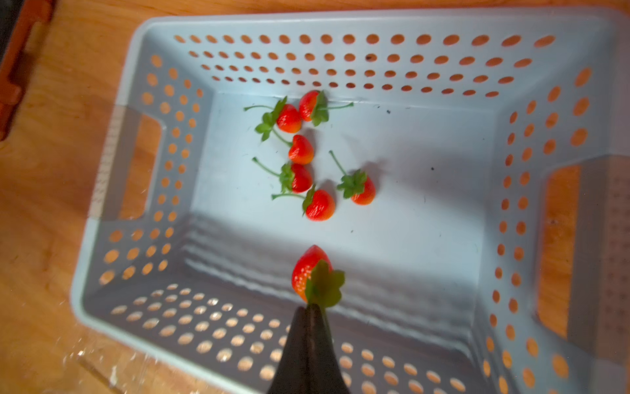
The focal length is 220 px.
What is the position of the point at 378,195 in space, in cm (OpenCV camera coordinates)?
(6.0, 0.2, 19.4)

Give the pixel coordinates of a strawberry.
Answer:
(309, 270)

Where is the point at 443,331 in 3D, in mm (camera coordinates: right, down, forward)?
(105, 100, 173)

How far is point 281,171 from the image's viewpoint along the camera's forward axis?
0.217 metres

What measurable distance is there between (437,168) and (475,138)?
37 mm

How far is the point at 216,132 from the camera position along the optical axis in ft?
0.789

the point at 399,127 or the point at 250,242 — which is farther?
the point at 250,242

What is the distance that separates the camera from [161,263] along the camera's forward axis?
211 mm

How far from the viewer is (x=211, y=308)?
0.607 ft

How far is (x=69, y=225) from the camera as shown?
11.11 inches

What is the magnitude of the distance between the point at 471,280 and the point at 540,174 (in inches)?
3.35

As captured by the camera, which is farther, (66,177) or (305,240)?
(66,177)

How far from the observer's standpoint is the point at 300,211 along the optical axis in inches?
8.24

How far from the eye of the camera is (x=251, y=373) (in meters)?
0.131

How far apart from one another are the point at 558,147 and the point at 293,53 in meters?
0.172

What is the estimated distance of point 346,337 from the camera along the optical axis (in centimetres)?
17.9

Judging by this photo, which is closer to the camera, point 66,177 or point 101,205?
point 101,205

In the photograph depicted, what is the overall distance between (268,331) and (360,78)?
0.199m
